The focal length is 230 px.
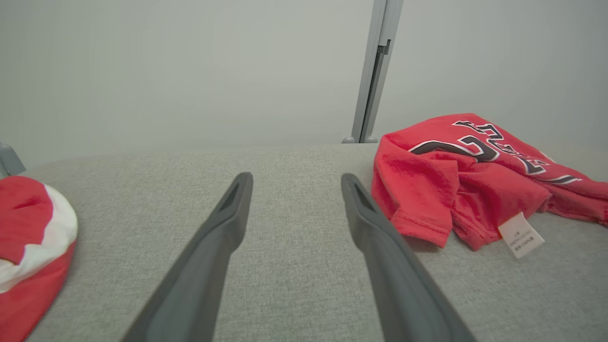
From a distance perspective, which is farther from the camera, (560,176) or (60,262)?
(560,176)

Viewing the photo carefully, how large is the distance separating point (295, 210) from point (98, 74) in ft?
2.067

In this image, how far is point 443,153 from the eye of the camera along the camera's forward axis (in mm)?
234

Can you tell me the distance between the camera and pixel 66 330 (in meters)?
0.135

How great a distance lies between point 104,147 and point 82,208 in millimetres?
534

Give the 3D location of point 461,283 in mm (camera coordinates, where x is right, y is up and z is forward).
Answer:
(118, -90, 169)

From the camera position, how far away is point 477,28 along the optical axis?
568 mm

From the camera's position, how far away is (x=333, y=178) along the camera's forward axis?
0.283 m

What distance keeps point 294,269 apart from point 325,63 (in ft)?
1.729

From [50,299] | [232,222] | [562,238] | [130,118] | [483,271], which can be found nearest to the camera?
[232,222]

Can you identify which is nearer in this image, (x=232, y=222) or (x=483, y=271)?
(x=232, y=222)

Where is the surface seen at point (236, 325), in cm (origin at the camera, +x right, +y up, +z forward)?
(-4.2, -10.1, 14.3)

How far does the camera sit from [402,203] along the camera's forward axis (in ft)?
0.632

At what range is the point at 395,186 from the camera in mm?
209

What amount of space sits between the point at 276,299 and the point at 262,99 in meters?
0.531

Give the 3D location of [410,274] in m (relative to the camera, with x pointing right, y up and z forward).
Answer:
(0.028, -0.029, 0.060)

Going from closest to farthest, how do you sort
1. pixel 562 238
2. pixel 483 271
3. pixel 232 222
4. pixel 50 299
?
pixel 232 222 → pixel 50 299 → pixel 483 271 → pixel 562 238

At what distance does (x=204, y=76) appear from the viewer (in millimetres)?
568

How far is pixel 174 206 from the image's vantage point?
23.4 centimetres

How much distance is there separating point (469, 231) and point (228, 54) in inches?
22.52

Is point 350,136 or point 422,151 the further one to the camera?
point 350,136

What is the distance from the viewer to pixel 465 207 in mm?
210

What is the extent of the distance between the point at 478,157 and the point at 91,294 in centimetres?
34.8
